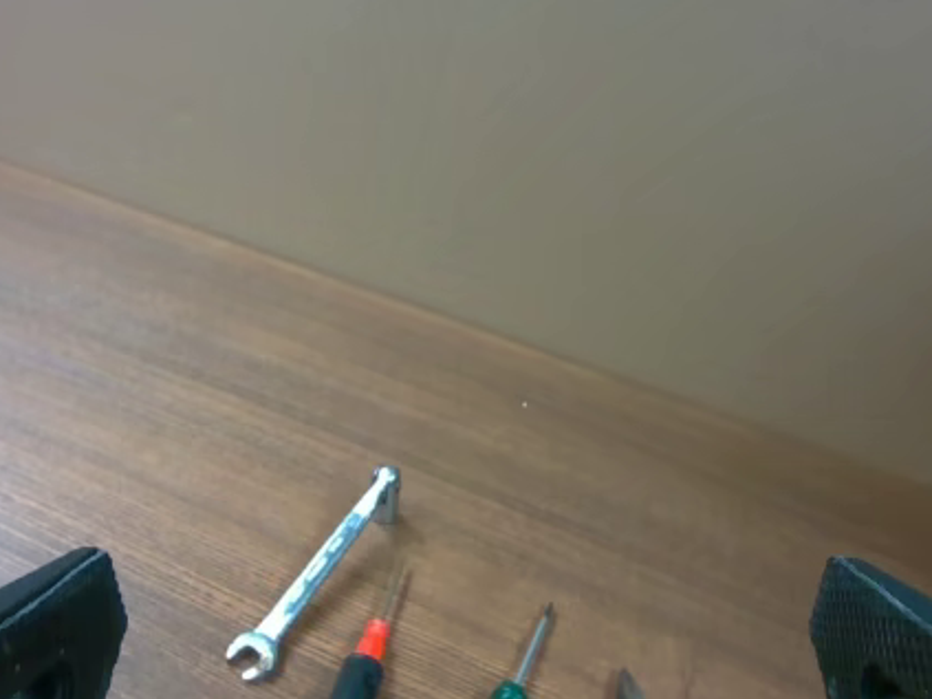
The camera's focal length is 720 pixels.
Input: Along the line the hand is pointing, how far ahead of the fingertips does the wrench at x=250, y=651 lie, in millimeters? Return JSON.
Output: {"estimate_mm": 142}
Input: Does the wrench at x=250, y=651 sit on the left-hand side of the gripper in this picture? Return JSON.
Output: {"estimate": true}
